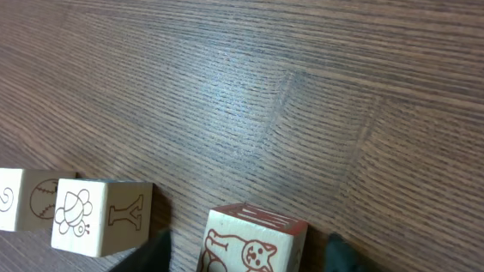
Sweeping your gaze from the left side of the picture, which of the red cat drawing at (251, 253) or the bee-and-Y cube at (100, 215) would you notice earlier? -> The bee-and-Y cube.
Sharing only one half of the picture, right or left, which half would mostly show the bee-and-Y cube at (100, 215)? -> Left.
